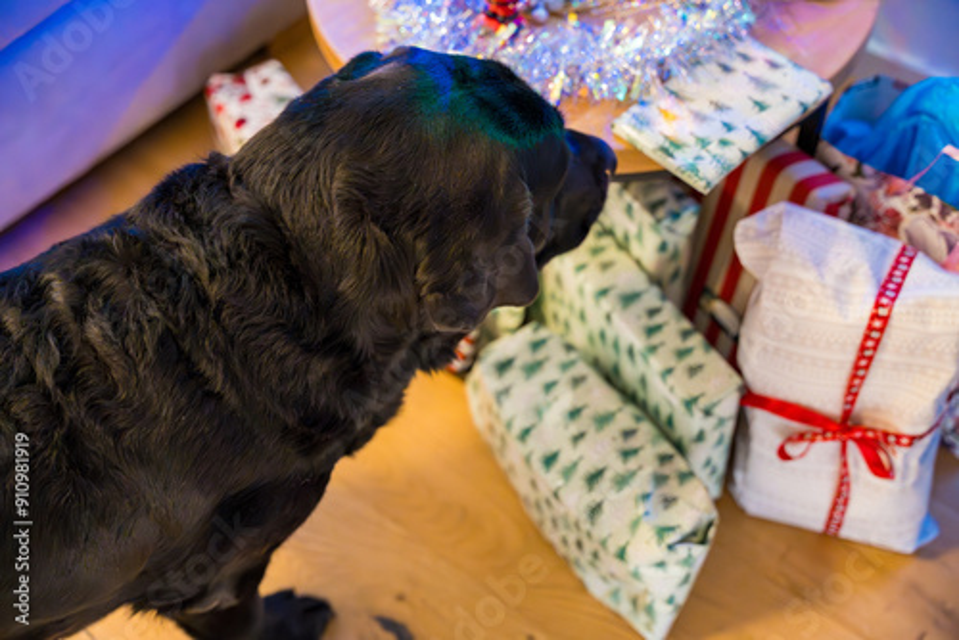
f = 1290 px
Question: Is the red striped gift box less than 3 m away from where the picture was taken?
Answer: yes

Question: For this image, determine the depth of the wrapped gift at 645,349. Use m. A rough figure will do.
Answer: around 1.21 m

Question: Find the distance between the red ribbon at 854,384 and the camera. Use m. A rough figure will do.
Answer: around 1.16 m

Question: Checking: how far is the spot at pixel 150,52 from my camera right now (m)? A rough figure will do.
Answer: around 1.46 m

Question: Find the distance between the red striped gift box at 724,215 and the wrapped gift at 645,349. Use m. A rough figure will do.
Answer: around 0.16 m

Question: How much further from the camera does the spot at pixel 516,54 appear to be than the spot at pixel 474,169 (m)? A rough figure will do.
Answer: around 0.24 m

